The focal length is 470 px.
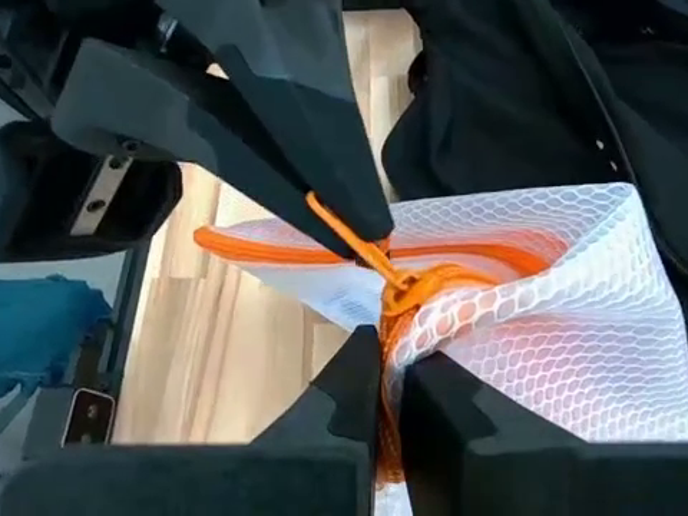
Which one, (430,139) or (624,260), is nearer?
(624,260)

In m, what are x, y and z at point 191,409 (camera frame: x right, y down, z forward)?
(-0.109, 0.108, 0.327)

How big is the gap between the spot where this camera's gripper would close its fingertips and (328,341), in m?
0.238

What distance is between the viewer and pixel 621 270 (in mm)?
116

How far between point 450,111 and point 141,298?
11.28 inches

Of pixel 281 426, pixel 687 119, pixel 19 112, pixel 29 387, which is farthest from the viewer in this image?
pixel 19 112

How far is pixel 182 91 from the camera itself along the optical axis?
106 millimetres

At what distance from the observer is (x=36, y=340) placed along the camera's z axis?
0.506m

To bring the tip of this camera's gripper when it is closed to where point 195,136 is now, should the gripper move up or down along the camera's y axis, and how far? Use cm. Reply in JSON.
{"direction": "up", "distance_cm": 4.8}

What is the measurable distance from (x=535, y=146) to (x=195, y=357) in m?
0.296

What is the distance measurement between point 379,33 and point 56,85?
15.96 inches

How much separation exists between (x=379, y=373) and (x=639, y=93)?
0.381 meters

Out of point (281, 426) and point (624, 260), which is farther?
point (624, 260)

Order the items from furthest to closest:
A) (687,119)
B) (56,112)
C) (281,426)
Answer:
(687,119), (56,112), (281,426)

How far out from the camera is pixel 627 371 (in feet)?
0.446

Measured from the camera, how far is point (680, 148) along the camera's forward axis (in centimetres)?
33.0

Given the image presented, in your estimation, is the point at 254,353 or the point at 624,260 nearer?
the point at 624,260

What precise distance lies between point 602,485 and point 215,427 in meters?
0.322

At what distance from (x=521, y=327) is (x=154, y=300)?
0.317 meters

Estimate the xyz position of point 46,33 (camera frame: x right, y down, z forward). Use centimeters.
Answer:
(-8.0, -6.0, 12.1)

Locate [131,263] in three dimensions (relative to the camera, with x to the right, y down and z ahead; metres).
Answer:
(-0.177, 0.004, 0.380)

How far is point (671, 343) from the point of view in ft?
0.456

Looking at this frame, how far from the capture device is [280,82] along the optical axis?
9.6 centimetres

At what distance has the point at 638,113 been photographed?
0.349 m

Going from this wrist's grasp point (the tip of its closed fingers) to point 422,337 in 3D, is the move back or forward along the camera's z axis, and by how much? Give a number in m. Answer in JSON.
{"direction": "back", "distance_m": 0.022}

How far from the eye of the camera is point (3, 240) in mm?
137

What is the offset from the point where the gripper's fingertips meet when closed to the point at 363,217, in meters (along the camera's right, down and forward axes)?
(-0.004, -0.028, -0.012)
